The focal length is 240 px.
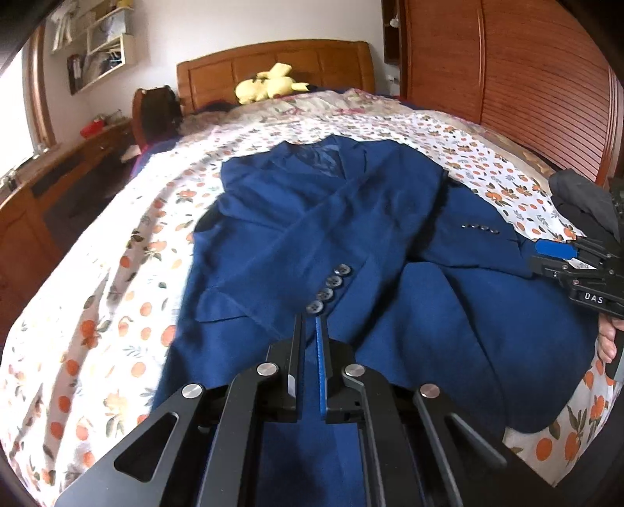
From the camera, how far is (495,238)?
0.247 m

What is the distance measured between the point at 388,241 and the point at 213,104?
1630 mm

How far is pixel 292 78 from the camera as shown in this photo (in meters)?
1.354

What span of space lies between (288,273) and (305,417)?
0.139 meters

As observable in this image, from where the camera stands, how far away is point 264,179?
377 millimetres

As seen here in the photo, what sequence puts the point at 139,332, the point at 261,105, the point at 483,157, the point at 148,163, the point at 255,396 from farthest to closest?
the point at 261,105
the point at 148,163
the point at 483,157
the point at 139,332
the point at 255,396

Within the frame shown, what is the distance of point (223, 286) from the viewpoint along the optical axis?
0.231m

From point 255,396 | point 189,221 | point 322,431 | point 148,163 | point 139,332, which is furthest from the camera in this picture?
point 148,163

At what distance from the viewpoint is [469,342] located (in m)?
0.161

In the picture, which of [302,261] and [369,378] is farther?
[302,261]

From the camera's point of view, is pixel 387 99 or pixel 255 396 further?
pixel 387 99

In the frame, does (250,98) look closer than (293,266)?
No

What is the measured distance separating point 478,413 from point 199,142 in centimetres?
112.9

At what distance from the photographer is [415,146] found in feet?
1.871

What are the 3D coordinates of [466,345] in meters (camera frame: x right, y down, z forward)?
(0.129, 0.069, 0.160)

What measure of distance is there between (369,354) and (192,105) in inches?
74.07

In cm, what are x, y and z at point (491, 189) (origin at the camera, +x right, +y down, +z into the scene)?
(39.1, -15.7, 39.3)

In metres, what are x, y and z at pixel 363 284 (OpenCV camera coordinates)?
(0.049, 0.020, 0.218)

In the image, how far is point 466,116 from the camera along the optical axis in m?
0.872

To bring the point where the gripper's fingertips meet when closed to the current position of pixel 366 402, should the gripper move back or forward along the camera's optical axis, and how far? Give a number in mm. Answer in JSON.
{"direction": "back", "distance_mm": 67}

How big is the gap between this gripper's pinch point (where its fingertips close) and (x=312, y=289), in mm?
94

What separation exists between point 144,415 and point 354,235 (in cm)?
28.5

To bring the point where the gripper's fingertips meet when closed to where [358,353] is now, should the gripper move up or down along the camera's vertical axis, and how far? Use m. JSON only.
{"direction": "down", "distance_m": 0.038}

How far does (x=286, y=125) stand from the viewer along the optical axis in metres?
0.844

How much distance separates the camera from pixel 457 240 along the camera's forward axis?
10.21 inches

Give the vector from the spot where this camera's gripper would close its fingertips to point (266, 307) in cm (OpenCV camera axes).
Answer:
(-4.0, 0.6, 8.3)

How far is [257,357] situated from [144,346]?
0.137 metres
